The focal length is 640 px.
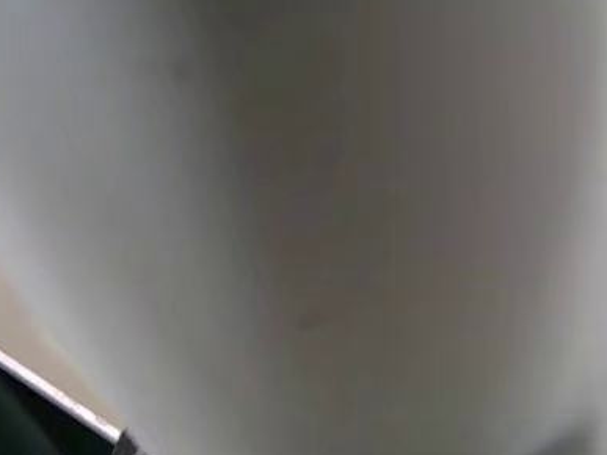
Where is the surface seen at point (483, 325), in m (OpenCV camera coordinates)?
(0.016, 0.009, 0.057)

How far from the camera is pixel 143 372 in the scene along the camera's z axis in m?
0.063

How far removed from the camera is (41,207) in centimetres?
5.4

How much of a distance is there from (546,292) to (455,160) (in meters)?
0.018

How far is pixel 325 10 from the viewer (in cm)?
4.3

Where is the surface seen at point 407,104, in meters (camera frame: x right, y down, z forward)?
(0.008, -0.009, 0.046)

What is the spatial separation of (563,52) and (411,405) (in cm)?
3.5

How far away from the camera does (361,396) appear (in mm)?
59

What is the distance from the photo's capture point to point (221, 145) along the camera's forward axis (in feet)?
0.155

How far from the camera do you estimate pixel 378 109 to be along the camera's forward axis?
0.151ft

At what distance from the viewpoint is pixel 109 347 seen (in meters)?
0.063

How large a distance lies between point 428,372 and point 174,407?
0.99 inches

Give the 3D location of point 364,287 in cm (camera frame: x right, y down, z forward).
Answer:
(0.5, 0.5, 5.4)

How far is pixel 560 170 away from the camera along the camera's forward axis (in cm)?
5.3

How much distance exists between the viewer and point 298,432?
62 millimetres
